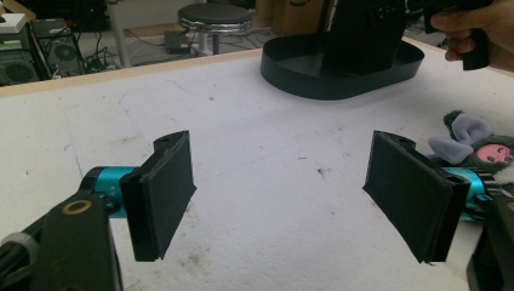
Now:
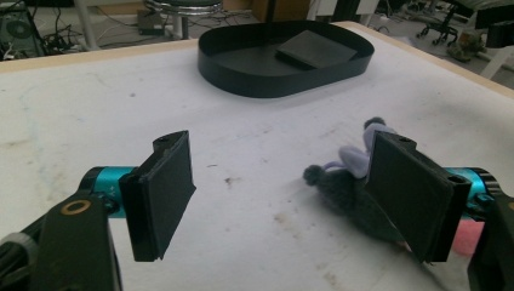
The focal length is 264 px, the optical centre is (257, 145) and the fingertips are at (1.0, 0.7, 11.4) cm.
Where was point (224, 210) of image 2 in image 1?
[325, 196]
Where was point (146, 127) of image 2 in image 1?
[232, 126]
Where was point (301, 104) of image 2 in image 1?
[364, 105]
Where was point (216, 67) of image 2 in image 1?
[282, 71]
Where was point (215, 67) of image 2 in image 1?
[281, 72]
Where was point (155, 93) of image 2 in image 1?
[231, 97]
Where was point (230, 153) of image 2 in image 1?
[315, 147]
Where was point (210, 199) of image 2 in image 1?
[309, 186]
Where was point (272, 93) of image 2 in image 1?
[335, 96]
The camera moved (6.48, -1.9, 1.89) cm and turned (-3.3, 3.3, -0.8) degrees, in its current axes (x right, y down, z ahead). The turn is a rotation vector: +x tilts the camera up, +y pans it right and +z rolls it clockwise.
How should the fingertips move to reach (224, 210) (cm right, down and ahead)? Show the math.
Same point in image 1: (325, 196)
Lens distortion: small
Without the rotation = (325, 196) rotated by (3.3, -3.3, 0.8) degrees = (308, 181)
Shift in x = 308 − 224 = 84 px
Pixels from centre = 308 − 257 = 51 px
Depth = (focal length × move right − pixels from centre × move ahead) ÷ shift = (264 × 6.48 − 51 × 1.89) ÷ 84 = (1710.72 − 96.39) ÷ 84 = 1614.33 ÷ 84 = 19.2 cm
Right of the camera = (x − centre x) × depth ÷ focal length = (224 − 257) × 19.2 ÷ 264 = -2.4 cm
Down from the camera = (y − centre y) × depth ÷ focal length = (210 − 145) × 19.2 ÷ 264 = 4.7 cm
From the fingertips = (right, down, depth) − fingertips = (-2.4, 4.7, 19.2) − (1.0, 0.7, 11.4) = (-3.4, 4.0, 7.8) cm
Would closing now pinch that exact spot? no
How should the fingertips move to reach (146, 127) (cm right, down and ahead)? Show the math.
Same point in image 1: (232, 126)
Lens distortion: small
Without the rotation = (232, 126) rotated by (3.3, -3.3, 0.8) degrees = (217, 110)
Shift in x = 217 − 146 = 71 px
Pixels from centre = 217 − 257 = -40 px
Depth = (focal length × move right − pixels from centre × move ahead) ÷ shift = (264 × 6.48 − (-40) × 1.89) ÷ 71 = (1710.72 − (-75.6)) ÷ 71 = 1786.32 ÷ 71 = 25.2 cm
Right of the camera = (x − centre x) × depth ÷ focal length = (146 − 257) × 25.2 ÷ 264 = -10.6 cm
Down from the camera = (y − centre y) × depth ÷ focal length = (127 − 145) × 25.2 ÷ 264 = -1.7 cm
From the fingertips = (right, down, depth) − fingertips = (-10.6, -1.7, 25.2) − (1.0, 0.7, 11.4) = (-11.6, -2.4, 13.8) cm
Would closing now pinch that exact spot? no
